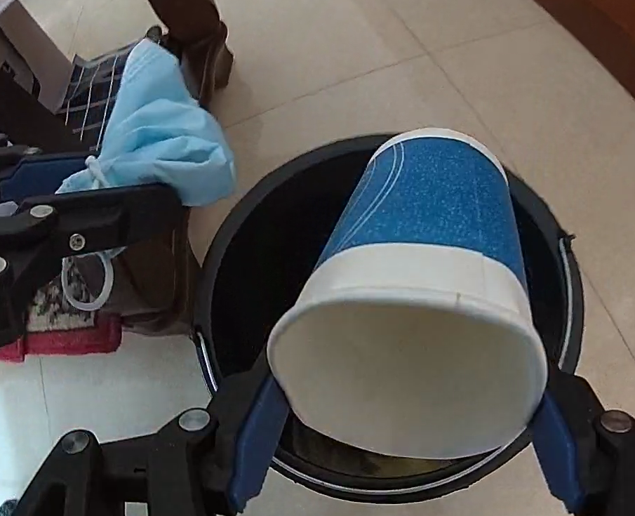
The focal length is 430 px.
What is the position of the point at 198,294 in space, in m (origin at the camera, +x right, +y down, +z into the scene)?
(-0.081, 0.025, 0.284)

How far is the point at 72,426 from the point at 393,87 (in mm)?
721

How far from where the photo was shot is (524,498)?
0.377m

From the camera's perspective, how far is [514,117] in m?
0.567

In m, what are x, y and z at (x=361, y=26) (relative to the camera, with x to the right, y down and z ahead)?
(0.067, -0.429, 0.719)

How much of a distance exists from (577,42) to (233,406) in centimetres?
81.7

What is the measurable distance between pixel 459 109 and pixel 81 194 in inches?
23.31

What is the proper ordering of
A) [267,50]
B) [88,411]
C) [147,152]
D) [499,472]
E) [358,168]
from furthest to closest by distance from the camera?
[267,50]
[88,411]
[499,472]
[358,168]
[147,152]

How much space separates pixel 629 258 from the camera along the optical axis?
17.54 inches

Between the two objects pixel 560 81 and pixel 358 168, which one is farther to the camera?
pixel 560 81

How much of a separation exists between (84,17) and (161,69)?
1.319 meters

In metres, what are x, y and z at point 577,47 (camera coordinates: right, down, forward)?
(0.453, -0.378, 0.599)

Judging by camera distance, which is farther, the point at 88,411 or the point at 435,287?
the point at 88,411

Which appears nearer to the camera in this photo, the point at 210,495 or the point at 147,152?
the point at 210,495

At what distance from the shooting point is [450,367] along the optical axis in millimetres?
82

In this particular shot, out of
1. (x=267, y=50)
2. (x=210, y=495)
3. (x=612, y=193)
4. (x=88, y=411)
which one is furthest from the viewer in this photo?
(x=267, y=50)

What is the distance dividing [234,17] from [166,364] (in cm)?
71.0

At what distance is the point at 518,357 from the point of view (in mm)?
77

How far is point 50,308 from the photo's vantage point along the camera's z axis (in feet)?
1.621

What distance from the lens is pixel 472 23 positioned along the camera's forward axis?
669 mm

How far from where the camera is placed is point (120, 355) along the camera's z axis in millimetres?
557

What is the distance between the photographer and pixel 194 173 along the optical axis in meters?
0.125

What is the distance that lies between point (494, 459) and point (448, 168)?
0.554ft
